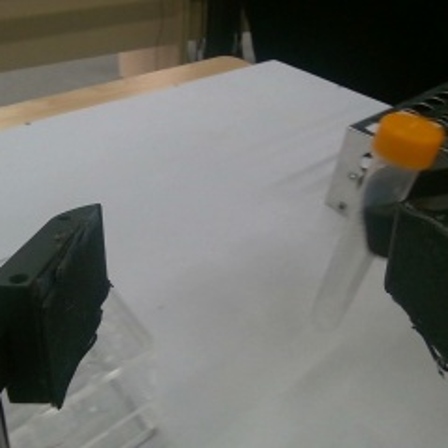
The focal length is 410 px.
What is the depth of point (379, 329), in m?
0.252
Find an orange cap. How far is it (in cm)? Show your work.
Pixel: (409, 137)
Opposite edges: (378, 131), (437, 150)
Span in the image = sqrt((437 - 378)^2 + (150 - 131)^2) = 62 px
Real span ≈ 1.9 cm
Depth = focal length * real span / span in the image = 410 * 1.9 / 62 = 12.6 cm
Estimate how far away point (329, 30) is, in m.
1.219
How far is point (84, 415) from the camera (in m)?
0.160
